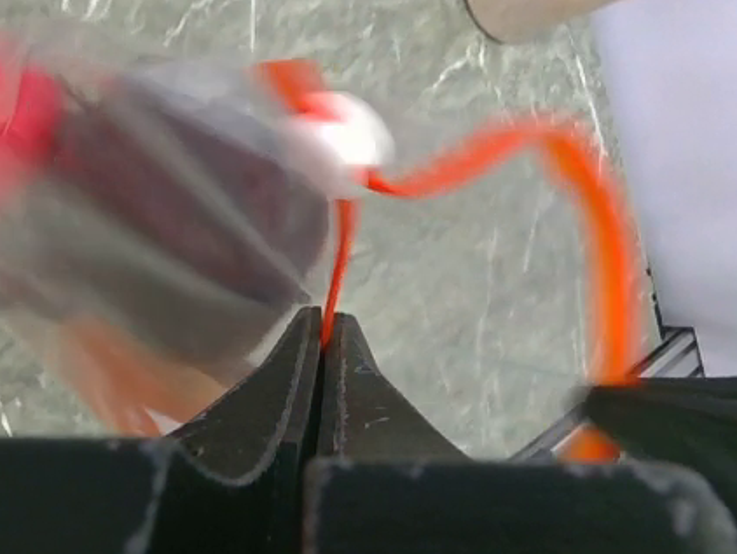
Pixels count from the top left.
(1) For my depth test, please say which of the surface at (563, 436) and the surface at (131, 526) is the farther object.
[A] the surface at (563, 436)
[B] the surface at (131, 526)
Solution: A
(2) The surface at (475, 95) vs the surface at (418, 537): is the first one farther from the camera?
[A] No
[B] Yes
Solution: B
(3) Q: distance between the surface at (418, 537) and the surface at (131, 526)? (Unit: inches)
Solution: 0.6 in
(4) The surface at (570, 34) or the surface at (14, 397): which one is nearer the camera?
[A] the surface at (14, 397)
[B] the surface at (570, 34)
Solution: A
